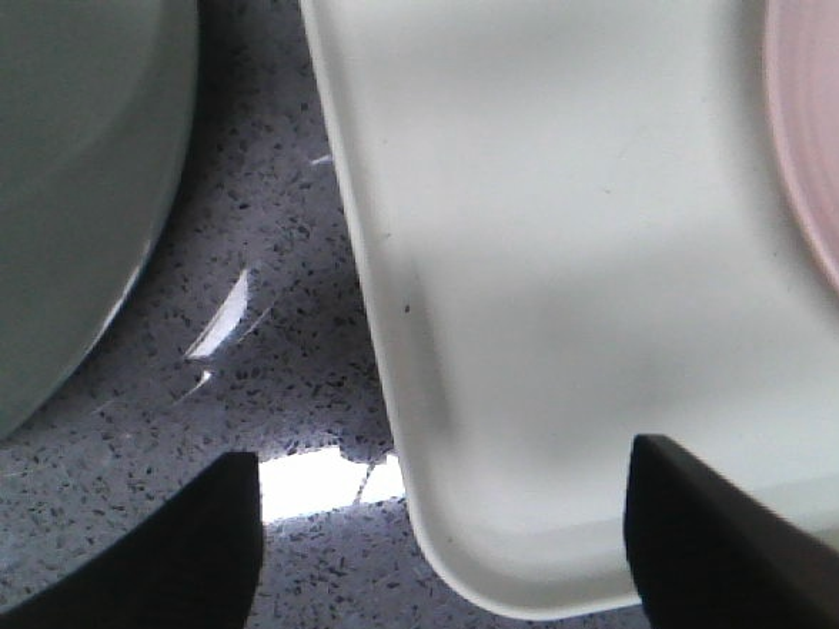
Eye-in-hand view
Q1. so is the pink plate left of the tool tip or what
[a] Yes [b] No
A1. b

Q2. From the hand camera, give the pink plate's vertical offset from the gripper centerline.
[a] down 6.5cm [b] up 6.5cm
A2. b

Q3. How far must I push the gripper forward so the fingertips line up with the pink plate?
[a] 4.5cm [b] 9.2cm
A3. b

